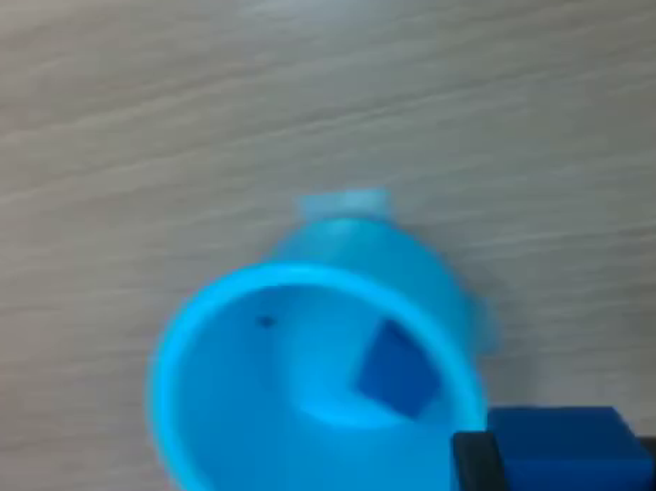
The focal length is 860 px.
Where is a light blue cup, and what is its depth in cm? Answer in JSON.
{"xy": [269, 435], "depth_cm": 30.8}
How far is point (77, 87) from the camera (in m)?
0.316
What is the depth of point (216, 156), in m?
0.315
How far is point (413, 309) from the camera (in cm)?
23.8
